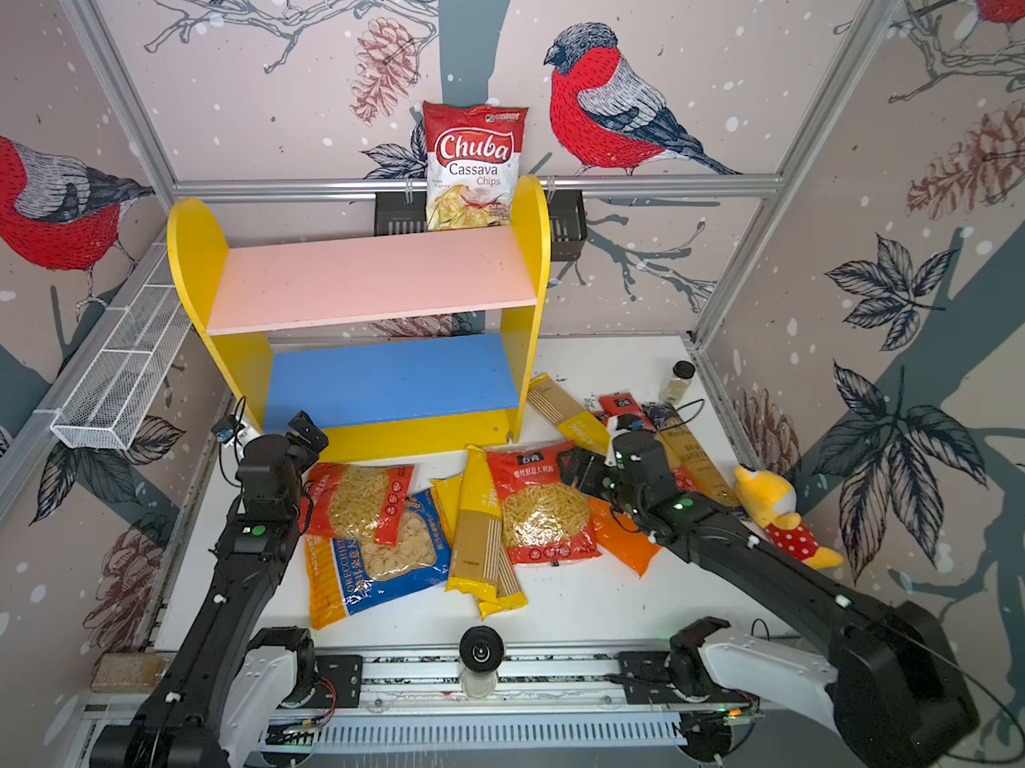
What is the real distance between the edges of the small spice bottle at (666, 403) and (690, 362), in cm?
10.5
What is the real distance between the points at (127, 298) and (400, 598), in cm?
68.9
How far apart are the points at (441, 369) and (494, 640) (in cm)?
49.7
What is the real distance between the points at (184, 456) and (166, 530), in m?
0.151
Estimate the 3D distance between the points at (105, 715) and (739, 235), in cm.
146.5
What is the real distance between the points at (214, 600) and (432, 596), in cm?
41.9
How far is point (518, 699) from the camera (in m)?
0.735
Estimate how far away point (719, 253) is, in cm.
108.7
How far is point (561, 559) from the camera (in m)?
0.852
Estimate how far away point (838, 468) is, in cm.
83.0
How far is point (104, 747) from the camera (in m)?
0.386
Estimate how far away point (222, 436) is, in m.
0.682
